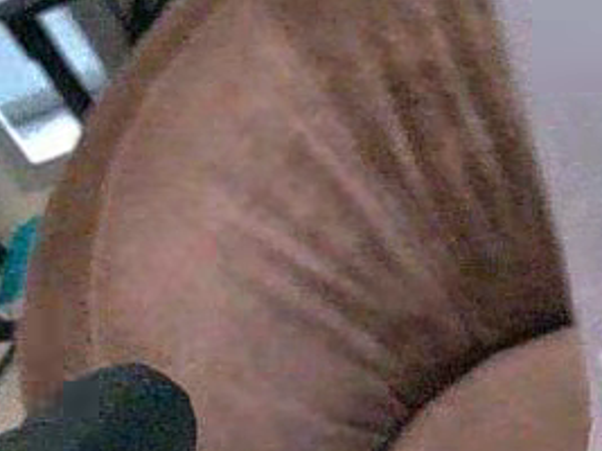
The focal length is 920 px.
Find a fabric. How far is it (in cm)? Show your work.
Position in the image: (294, 222)
Opposite edges: (151, 35), (463, 370)
Size in the image = sqrt((463 - 151)**2 + (370 - 35)**2) = 458 px
Actual size ~ 35.9 cm
Distance from the camera = focal length * actual size / size in the image = 920 * 35.9 / 458 = 72.1 cm
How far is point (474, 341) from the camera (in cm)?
76.7
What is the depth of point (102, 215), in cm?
62.7
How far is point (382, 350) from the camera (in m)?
0.723
